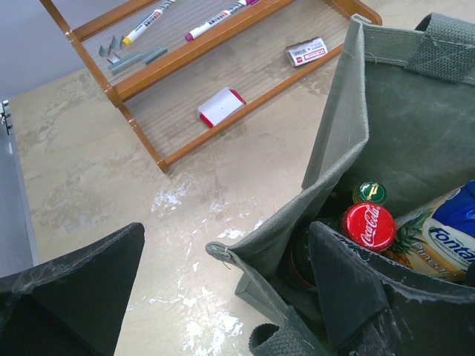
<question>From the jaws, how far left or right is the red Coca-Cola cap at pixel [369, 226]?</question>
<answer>right by 0.076 meters</answer>
